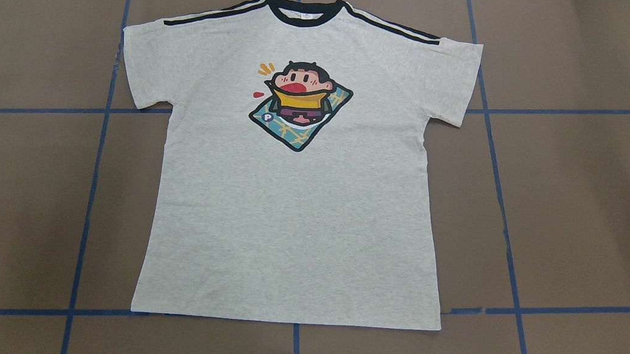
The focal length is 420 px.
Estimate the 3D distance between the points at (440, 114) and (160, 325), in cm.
67.7
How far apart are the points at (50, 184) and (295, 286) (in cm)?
51.8
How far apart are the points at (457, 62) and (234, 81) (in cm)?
49.3
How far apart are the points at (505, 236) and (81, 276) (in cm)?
79.4
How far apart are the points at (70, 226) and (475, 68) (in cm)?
89.2
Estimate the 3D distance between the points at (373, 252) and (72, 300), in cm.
55.0
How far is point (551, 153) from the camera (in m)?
0.867
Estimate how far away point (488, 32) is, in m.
0.977
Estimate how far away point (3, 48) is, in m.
0.940
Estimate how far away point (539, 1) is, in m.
1.015
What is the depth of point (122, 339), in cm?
73.7
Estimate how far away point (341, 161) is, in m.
0.858
